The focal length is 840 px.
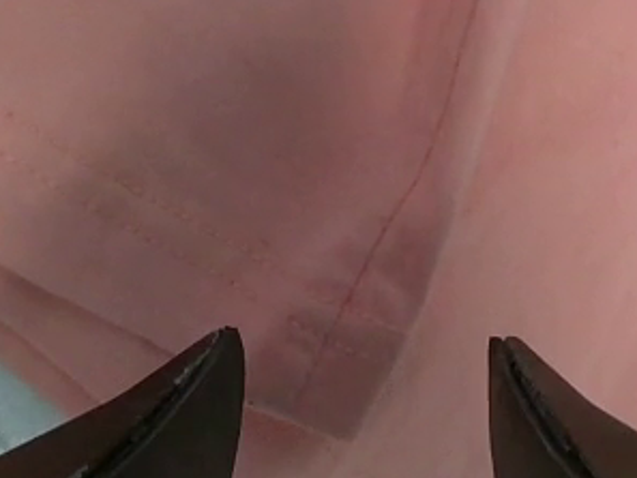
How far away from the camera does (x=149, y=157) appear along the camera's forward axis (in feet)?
0.521

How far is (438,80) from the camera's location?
0.175 m

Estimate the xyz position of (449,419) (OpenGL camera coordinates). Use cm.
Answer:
(3.0, -4.1, -19.0)

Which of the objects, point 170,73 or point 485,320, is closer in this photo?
point 170,73

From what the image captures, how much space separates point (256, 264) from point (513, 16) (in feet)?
0.247

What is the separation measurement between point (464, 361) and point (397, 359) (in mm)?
16

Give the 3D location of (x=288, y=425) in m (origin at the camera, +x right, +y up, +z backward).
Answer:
(-0.006, -0.039, -0.178)

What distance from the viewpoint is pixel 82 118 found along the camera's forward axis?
0.155 metres

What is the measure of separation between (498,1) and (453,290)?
63mm

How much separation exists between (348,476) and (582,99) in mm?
99

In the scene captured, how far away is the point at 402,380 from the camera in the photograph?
0.185 m

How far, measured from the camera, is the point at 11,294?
6.20 inches

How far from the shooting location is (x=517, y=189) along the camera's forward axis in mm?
183

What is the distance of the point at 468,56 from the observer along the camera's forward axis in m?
0.175

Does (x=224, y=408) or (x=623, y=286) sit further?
(x=623, y=286)

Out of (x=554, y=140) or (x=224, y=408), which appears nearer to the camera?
(x=224, y=408)

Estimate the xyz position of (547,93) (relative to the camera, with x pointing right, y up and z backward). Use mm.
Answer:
(50, 32, -181)

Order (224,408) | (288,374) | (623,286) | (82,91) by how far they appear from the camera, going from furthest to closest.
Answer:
(623,286)
(288,374)
(82,91)
(224,408)

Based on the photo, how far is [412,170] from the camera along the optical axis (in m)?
0.176

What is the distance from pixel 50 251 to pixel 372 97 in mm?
69

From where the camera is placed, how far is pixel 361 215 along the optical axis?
175mm

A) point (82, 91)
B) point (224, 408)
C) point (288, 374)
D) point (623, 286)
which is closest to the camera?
point (224, 408)

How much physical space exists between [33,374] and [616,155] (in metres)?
0.132
